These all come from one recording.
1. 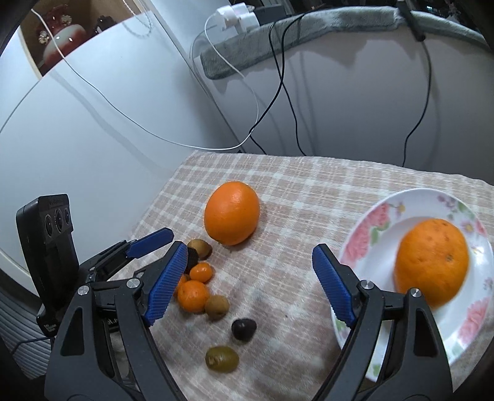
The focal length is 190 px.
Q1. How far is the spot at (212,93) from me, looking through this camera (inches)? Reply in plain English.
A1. Around 17.9 in.

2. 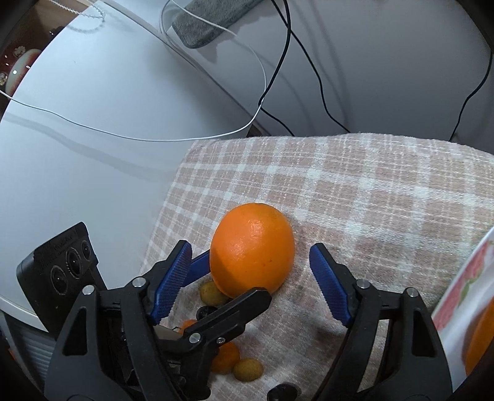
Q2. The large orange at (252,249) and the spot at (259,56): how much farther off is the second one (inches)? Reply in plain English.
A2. Around 5.7 in deeper.

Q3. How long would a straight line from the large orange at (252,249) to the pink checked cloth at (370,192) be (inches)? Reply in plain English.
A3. Just about 4.0 in.

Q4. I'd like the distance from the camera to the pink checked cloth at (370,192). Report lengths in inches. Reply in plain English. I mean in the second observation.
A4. That's 5.0 in.

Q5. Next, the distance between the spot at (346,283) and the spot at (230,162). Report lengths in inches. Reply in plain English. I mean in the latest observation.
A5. About 8.1 in apart.

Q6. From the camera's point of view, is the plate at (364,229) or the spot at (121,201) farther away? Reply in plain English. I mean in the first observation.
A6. I think the spot at (121,201).

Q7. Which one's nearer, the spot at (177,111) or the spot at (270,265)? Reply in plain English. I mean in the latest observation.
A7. Should be the spot at (270,265).

